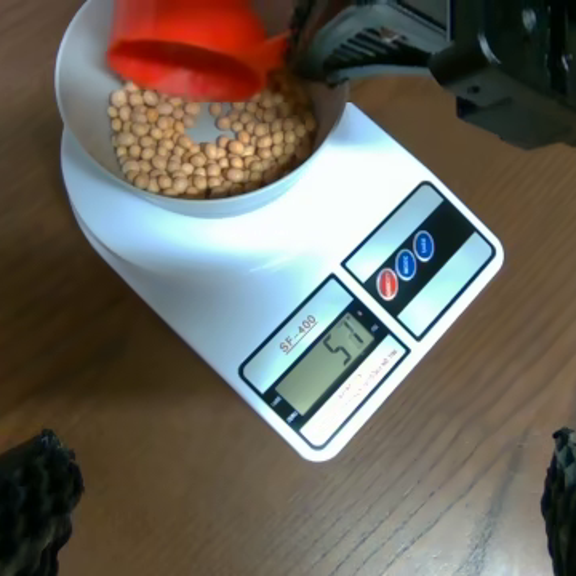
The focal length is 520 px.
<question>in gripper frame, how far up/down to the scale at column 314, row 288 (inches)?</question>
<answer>Down 1.6 in.</answer>
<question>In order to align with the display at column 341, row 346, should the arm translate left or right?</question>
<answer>Right.</answer>
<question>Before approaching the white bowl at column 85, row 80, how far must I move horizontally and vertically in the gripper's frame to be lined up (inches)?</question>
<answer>Left 3.9 in and up 2.2 in.</answer>
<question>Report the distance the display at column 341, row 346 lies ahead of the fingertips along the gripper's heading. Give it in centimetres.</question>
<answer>14.6 cm.</answer>
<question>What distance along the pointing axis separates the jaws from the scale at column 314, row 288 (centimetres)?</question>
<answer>16.0 cm.</answer>
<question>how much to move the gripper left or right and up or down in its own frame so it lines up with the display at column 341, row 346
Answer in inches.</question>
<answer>Right 0.5 in and down 2.6 in.</answer>
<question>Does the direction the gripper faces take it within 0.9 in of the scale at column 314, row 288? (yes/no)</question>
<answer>No.</answer>
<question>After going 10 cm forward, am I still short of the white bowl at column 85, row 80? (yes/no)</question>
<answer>Yes.</answer>
